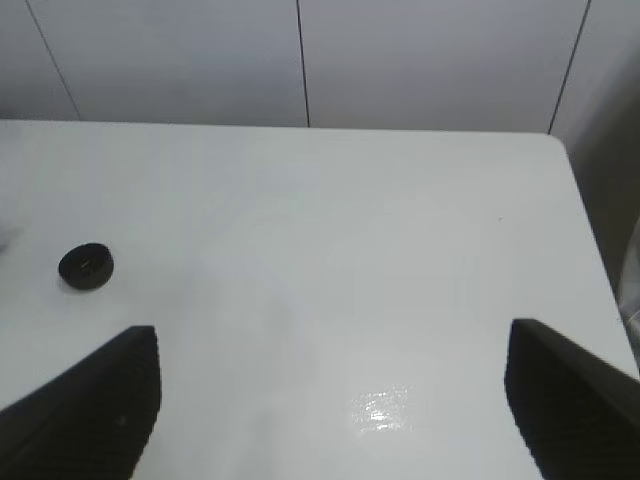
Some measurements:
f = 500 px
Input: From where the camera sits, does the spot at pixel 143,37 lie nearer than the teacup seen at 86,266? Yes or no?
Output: No
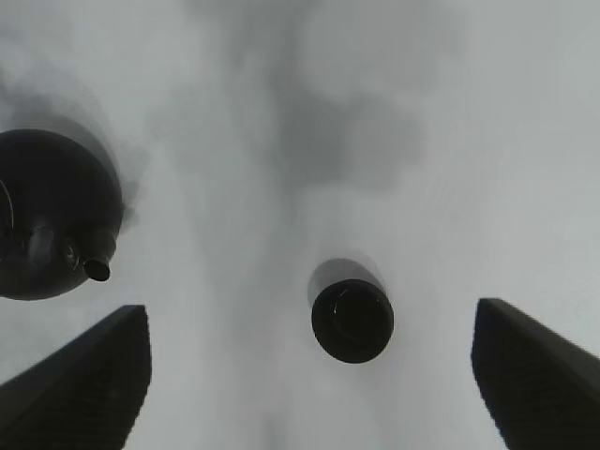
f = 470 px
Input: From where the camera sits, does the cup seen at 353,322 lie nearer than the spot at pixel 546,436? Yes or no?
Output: No
